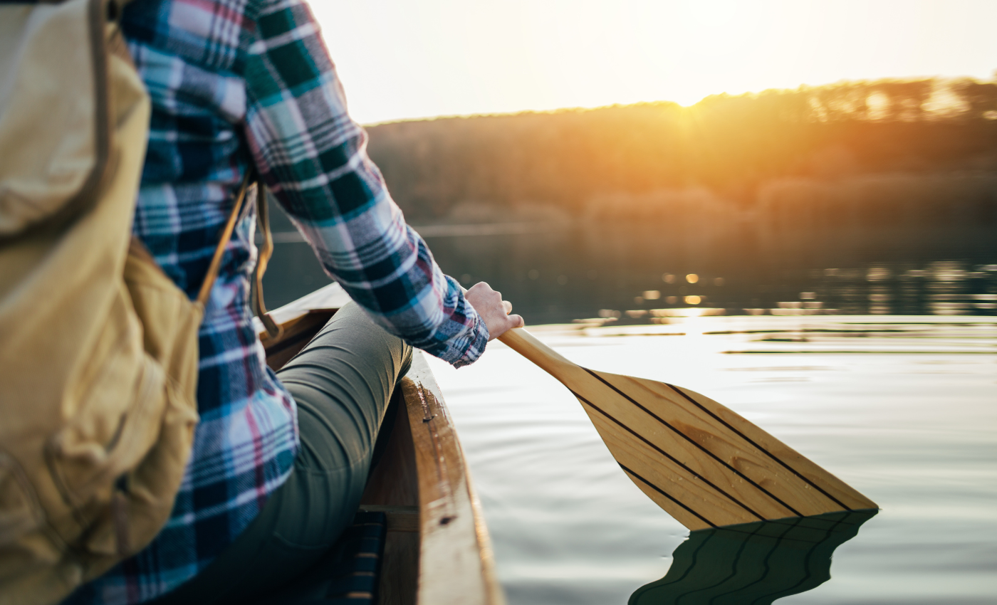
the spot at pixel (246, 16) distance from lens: 49.1 centimetres
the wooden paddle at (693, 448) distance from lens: 102.5 centimetres
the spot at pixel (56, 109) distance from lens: 44.0 centimetres
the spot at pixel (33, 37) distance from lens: 44.0 centimetres
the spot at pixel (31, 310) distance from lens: 42.1 centimetres
